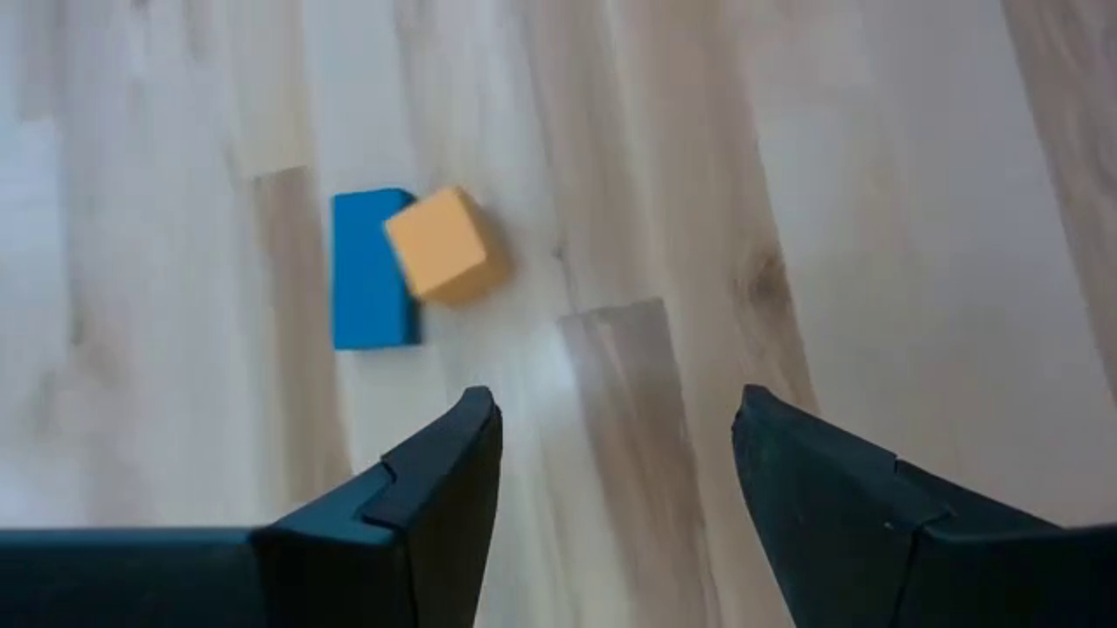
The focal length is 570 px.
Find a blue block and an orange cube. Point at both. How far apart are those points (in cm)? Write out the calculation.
Blue block: pixel (372, 279), depth ≈ 21.2 cm
Orange cube: pixel (447, 245), depth ≈ 18.9 cm
Offset across the image ≈ 3.4 cm
Depth offset = 21.2 - 18.9 = 2.3 cm
Total distance = sqrt(offset across the image^2 + depth offset^2) = sqrt(3.4^2 + 2.3^2) = 4.1 cm
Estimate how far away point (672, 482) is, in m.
0.195
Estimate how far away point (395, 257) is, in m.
0.211
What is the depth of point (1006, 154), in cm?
18.5
